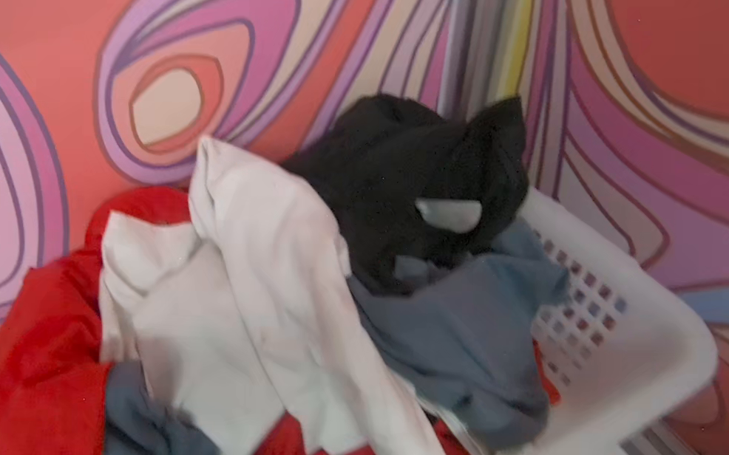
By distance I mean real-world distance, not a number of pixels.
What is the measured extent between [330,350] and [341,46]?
239mm

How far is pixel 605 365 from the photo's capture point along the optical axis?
36.6 cm

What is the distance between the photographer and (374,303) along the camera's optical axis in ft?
1.026

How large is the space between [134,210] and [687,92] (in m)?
0.365

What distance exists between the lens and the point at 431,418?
0.320 meters

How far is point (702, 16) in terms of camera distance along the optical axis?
1.092 feet

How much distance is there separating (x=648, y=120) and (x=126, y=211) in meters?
0.363

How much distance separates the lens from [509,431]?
1.007 feet

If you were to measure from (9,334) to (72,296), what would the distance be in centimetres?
4.6

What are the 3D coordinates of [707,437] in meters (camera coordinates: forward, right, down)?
(0.433, 0.225, 0.136)

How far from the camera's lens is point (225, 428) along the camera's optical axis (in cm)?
29.5

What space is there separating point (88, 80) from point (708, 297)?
0.431 metres

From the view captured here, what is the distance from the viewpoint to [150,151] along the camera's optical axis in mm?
373

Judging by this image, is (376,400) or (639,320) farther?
(639,320)

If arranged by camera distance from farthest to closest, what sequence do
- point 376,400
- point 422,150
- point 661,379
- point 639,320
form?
point 422,150, point 639,320, point 661,379, point 376,400

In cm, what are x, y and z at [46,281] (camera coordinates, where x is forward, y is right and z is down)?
(30.0, -21.8, 3.6)

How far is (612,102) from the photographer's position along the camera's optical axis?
396 mm

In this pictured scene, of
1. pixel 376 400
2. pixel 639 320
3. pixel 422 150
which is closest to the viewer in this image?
pixel 376 400

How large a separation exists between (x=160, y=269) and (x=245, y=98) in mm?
149

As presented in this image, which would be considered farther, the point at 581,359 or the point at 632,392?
the point at 581,359

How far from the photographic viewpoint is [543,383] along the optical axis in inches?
15.14

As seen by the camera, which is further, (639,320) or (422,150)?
(422,150)

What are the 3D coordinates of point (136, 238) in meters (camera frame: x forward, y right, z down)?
(0.330, -0.164, 0.008)
